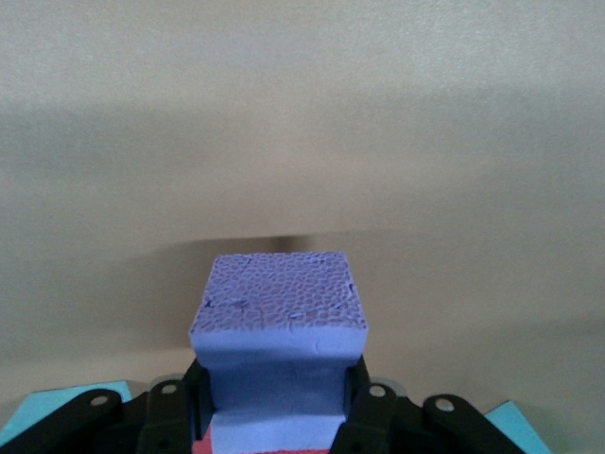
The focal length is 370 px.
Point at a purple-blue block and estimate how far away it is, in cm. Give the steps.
Position in the image: (280, 326)
Endpoints: (197, 356), (363, 346)
Span in the image = √((363 − 197)² + (356 − 346)²) = 166 px
Actual span ≈ 5.8 cm
Depth = focal length × actual span ÷ span in the image = 370 × 5.8 ÷ 166 = 12.9 cm
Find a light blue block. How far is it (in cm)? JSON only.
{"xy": [39, 404], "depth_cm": 22.8}
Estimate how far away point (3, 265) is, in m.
0.203
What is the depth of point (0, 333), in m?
0.218
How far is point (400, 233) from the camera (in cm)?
21.6
